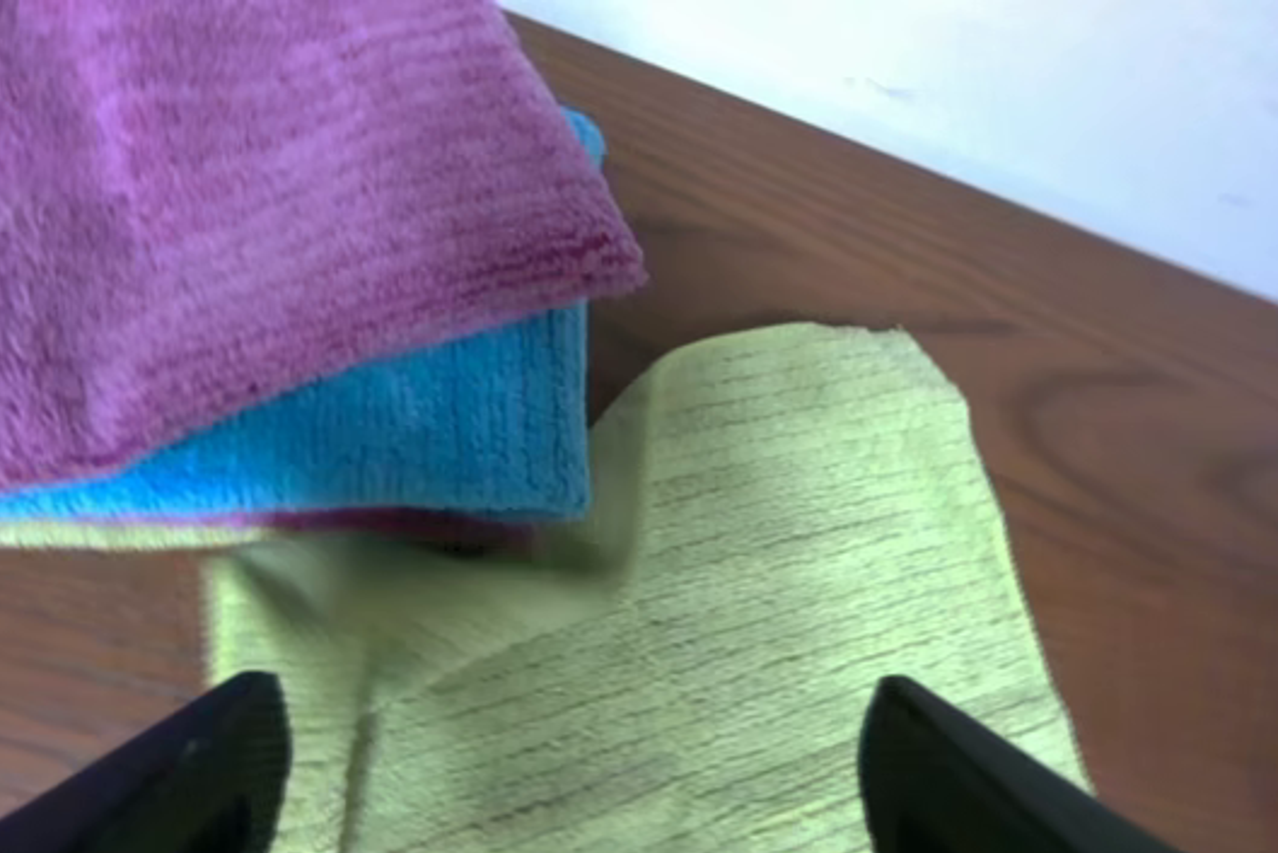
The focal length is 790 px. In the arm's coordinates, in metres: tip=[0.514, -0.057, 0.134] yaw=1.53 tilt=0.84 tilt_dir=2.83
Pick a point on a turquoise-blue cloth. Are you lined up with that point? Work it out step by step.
Turquoise-blue cloth: at (445, 431)
Where the gripper would land if it went straight down: (421, 714)
Error right in the image ≈ -0.008 m (as if seen from straight overhead; perspective puts the point's pixel right of the landing spot)
Error up in the image ≈ 0.057 m
Image right, in the arm's axes = (cos(yaw), sin(yaw)) = (cos(1.53), sin(1.53)) = (0.041, 0.999)
Image up, in the arm's axes = (-sin(yaw), cos(yaw)) = (-0.999, 0.041)
Move = error right · image right + error up · image up = -0.008 · (0.041, 0.999) + 0.057 · (-0.999, 0.041) = (-0.057, -0.006) m
New position = tip + move = (0.514, -0.057) + (-0.057, -0.006) = (0.457, -0.063) m
Length of the move = √((-0.057)² + (-0.006)²) = 0.057 m
Lined up (within 0.02 m)? 0.057 ≥ 0.02, so no
